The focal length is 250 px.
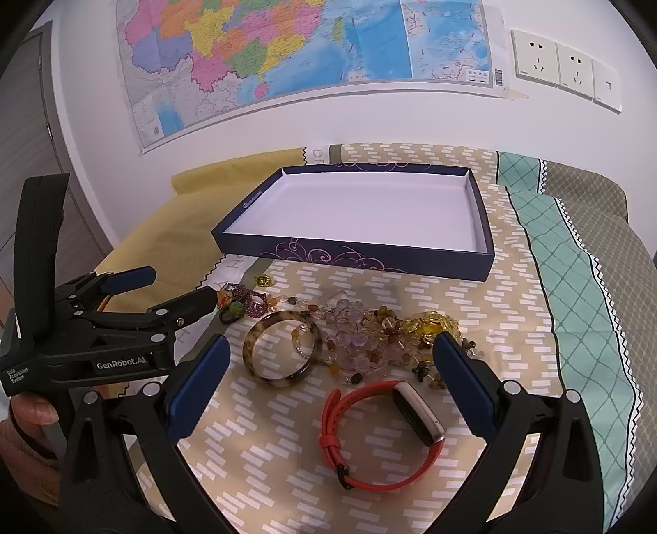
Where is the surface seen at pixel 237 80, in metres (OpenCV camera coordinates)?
(-0.186, -0.367, 0.381)

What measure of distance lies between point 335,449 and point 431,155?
407mm

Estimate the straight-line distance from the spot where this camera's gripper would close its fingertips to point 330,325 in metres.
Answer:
0.060

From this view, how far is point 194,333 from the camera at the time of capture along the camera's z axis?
204 millimetres

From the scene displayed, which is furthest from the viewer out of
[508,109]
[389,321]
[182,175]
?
[182,175]

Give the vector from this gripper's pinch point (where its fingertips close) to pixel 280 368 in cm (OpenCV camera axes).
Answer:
(-3.7, 3.8, 3.9)

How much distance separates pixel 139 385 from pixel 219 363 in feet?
0.510

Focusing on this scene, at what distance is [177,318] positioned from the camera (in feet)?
0.399

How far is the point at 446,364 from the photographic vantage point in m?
0.092

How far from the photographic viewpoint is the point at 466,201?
0.285 meters

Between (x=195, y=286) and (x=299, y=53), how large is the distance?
1.339 feet

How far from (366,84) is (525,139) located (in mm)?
284

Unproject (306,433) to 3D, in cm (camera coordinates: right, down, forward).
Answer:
(-1.5, 10.3, 13.0)

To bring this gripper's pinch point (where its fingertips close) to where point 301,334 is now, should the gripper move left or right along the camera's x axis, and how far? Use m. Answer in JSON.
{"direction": "left", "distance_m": 0.024}

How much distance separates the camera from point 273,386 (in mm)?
158

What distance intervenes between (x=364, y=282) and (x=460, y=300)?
8.4 cm

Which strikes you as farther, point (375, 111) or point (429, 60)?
point (375, 111)

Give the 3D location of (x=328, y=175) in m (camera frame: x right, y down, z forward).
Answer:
(-0.004, -0.137, 0.373)

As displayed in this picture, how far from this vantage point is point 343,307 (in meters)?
0.198

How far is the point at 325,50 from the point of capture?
1.013 feet

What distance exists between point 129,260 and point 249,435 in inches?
15.06

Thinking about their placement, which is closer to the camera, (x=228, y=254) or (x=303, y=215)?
(x=228, y=254)

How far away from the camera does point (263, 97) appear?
398mm

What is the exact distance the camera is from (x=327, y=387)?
0.152m

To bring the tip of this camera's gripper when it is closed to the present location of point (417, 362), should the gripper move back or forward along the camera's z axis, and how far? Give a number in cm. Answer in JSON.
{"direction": "forward", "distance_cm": 2.0}

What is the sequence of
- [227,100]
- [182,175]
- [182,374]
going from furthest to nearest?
1. [182,175]
2. [227,100]
3. [182,374]

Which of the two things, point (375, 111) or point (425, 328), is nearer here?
point (425, 328)
